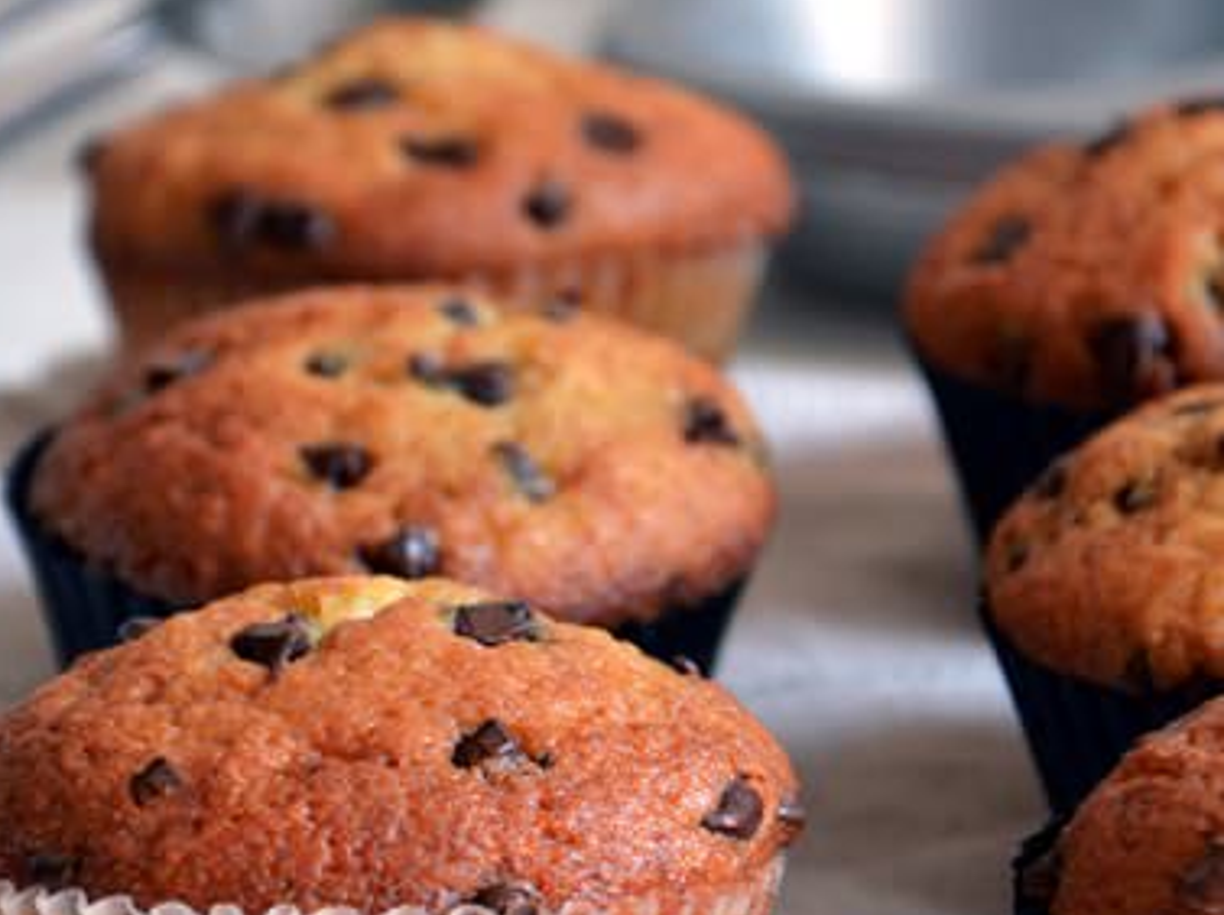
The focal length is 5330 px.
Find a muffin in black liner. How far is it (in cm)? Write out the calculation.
Pixel: (121, 605)
Edge pixels: (30, 566), (719, 637)
Size in the image = √((719 - 30)² + (637 - 566)²) = 693 px
Real size ≈ 6.7 cm
Depth = focal length × real size / size in the image = 5330 × 6.7 / 693 = 51.5 cm
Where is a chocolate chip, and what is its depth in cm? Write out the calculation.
Pixel: (271, 222)
Edge pixels: (209, 215), (336, 231)
Size in the image = √((336 - 209)² + (231 - 215)²) = 128 px
Real size ≈ 1.4 cm
Depth = focal length × real size / size in the image = 5330 × 1.4 / 128 = 58.3 cm
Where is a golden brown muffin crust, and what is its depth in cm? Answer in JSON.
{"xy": [371, 760], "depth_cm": 43.1}
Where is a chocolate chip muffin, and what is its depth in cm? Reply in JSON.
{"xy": [365, 910], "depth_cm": 42.1}
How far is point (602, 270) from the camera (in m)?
0.59
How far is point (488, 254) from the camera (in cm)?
58.0
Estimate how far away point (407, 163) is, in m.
0.59
